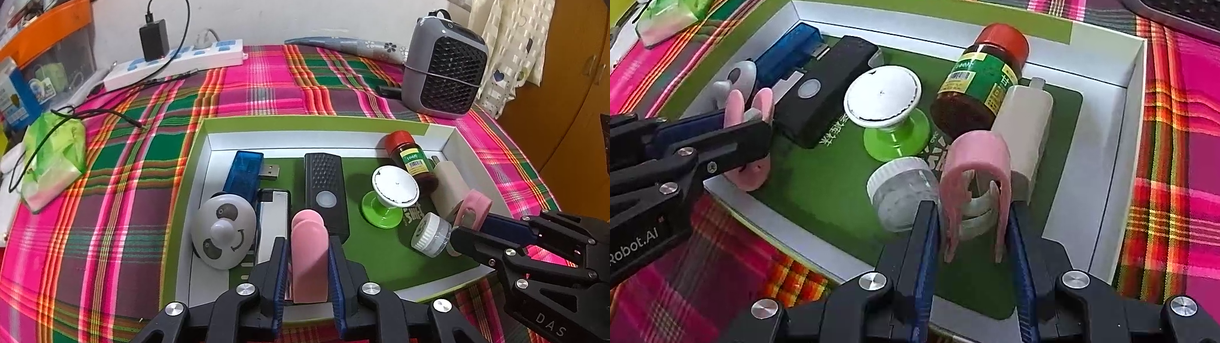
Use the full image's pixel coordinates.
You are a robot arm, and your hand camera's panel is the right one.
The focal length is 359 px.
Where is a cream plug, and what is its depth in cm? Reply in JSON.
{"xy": [1029, 128], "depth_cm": 13.0}
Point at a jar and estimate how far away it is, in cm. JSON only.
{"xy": [901, 191], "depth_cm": 12.6}
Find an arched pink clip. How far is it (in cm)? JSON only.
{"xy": [977, 163], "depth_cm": 10.6}
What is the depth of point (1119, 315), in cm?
6.4
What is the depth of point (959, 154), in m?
0.11
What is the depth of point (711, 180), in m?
0.16
